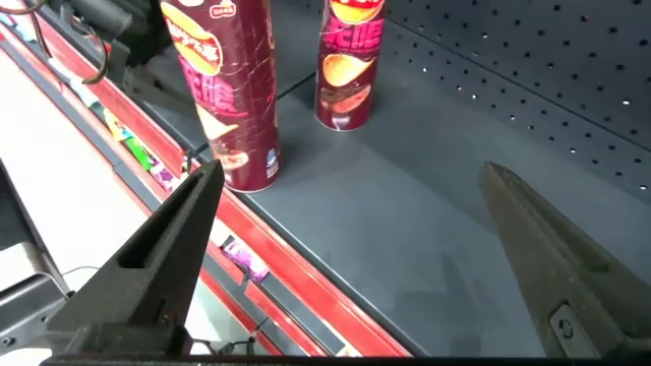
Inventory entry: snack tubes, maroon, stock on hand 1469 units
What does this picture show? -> A dark two-jawed gripper is in front of a grey shelf with a perforated back panel and two maroon snack tubes on it.
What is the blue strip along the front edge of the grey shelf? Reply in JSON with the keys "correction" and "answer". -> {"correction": "The strip is red, not blue.", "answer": "It is a long red strip running along the front edge of the shelf."}
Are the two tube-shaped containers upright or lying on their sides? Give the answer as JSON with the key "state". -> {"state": "upright"}
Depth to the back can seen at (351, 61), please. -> 30.4cm.
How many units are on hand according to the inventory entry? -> The entry lists 1469 units on hand.
